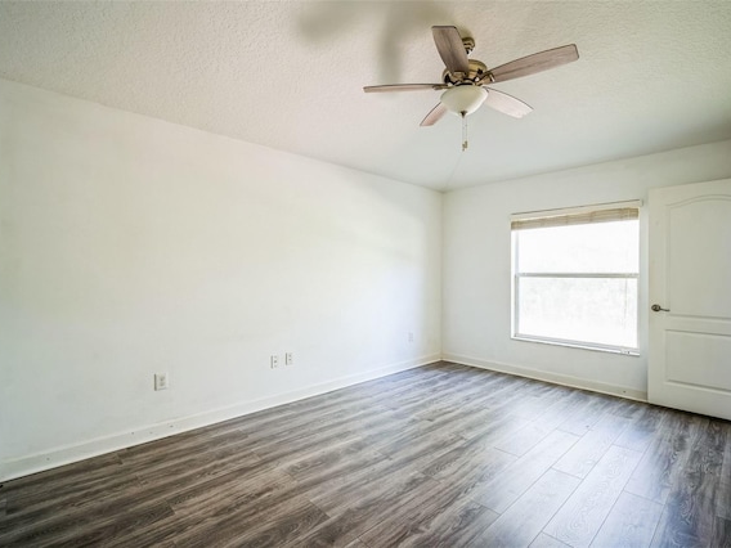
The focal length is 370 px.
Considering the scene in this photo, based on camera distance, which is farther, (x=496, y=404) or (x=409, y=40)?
(x=496, y=404)

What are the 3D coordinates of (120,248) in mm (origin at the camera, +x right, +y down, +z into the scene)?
(-1818, -187, 2755)

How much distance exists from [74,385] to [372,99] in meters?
2.87

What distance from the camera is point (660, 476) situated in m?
2.26

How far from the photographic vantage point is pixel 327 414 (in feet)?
10.9

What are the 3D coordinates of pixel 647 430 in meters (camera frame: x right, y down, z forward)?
(2.30, 1.27, 2.94)

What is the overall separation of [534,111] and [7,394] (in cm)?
405

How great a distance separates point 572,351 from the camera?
13.6 ft

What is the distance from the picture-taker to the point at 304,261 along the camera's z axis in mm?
3839

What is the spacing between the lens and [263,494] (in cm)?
213

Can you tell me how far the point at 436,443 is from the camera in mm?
2748

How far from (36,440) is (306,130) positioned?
115 inches

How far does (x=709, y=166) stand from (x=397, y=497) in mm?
3973

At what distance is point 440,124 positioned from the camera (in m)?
3.00

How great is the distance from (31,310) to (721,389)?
539 cm

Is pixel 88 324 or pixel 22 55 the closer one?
pixel 22 55

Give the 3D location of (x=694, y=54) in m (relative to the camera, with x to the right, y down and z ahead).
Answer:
(1.82, -1.22, 2.00)

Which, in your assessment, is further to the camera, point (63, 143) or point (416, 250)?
point (416, 250)

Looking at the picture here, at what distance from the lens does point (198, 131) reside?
3.13 metres

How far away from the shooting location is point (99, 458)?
8.43ft

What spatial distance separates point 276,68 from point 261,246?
1695 mm

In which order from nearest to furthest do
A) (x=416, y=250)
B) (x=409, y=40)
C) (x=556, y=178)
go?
1. (x=409, y=40)
2. (x=556, y=178)
3. (x=416, y=250)

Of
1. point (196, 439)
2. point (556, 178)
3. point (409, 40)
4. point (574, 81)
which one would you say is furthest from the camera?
point (556, 178)
